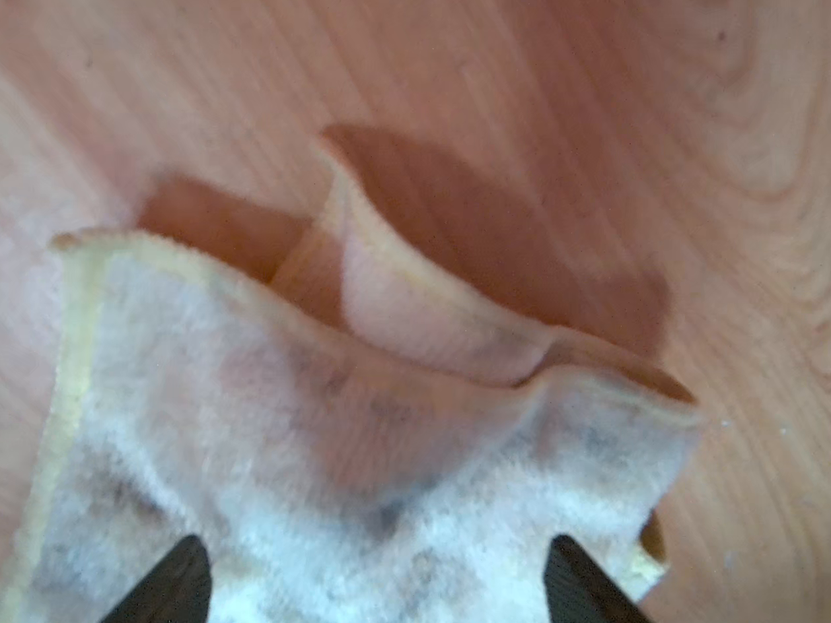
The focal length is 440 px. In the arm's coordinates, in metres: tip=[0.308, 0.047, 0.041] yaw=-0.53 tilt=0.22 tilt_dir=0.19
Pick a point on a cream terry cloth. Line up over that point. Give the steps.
Cream terry cloth: at (348, 422)
Spot straight below the gripper: (363, 493)
Gap right in the picture ≈ -0.004 m
Gap up in the picture ≈ 0.019 m
Picture right, in the arm's axes = (cos(yaw), sin(yaw)) = (cos(-0.53), sin(-0.53)) = (0.863, -0.506)
Picture up, in the arm's axes = (-sin(yaw), cos(yaw)) = (0.506, 0.863)
Move = gap right * picture right + gap up * picture up = -0.004 * (0.863, -0.506) + 0.019 * (0.506, 0.863) = (0.006, 0.018) m
Target = tip + move = (0.308, 0.047) + (0.006, 0.018) = (0.314, 0.065) m
Length of the move = sqrt(0.006^2 + 0.018^2) = 0.019 m
Lined up before the move (within 0.02 m)? 0.019 < 0.02, so yes
